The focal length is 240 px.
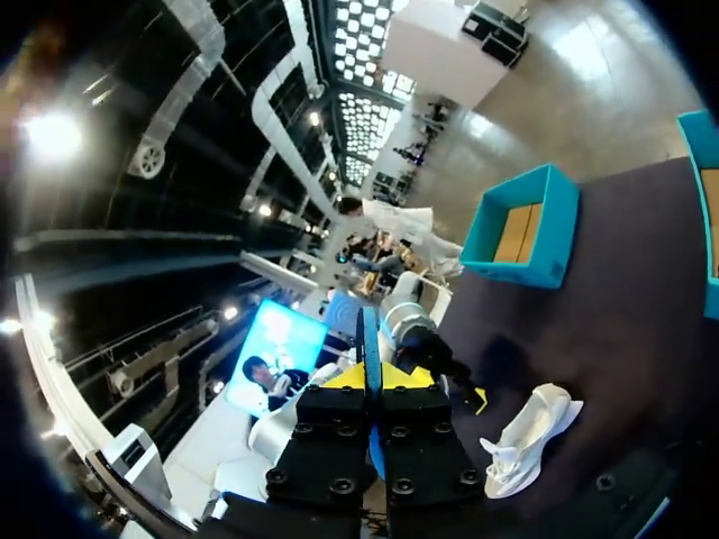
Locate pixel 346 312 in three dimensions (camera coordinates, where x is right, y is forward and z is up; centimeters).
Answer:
(-42.7, 346.0, -54.2)

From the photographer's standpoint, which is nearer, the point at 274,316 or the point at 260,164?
the point at 274,316

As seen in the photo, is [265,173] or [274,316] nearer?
[274,316]

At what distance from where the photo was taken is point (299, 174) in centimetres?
690.1

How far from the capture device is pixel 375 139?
7271 millimetres

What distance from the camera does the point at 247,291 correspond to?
6.541 m

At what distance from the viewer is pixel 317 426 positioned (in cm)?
7.3

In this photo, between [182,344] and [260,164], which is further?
[260,164]

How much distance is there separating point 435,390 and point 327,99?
8876 millimetres

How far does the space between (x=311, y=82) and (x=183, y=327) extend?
24.133 ft

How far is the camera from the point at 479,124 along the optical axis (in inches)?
147.42

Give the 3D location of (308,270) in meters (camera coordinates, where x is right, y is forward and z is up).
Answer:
(-2.229, 7.663, 0.201)

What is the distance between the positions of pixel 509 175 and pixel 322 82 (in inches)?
266.71

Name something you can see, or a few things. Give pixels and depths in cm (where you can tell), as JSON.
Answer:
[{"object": "shoe", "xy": [528, 431], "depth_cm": 30.1}, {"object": "insole", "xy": [367, 338]}]

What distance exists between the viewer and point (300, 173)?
6.925m

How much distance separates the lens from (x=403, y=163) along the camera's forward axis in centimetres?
737.1

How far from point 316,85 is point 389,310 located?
763.1cm

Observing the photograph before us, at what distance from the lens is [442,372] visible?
346 millimetres
